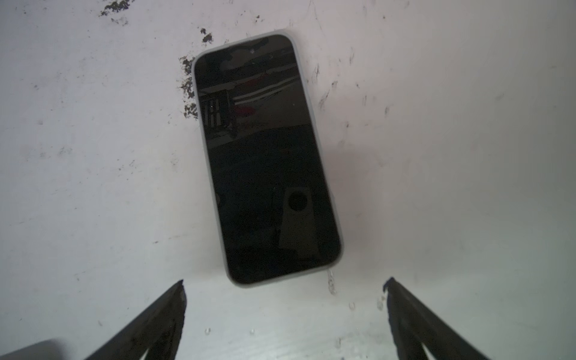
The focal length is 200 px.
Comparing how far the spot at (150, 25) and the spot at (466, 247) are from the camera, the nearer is the spot at (466, 247).
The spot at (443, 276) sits 13 cm from the camera.
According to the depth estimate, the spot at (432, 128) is 14 cm from the camera.
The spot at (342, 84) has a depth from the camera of 15 cm.
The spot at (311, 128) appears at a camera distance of 13 cm.
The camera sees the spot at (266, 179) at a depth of 13 cm.
